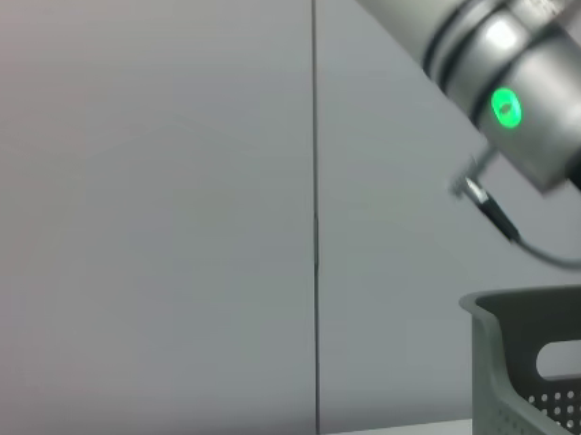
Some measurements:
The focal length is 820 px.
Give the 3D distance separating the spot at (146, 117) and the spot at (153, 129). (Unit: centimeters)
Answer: about 1.2 cm
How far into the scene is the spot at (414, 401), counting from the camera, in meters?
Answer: about 0.859 m
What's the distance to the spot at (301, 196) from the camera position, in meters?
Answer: about 0.812 m
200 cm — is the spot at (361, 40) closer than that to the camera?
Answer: yes
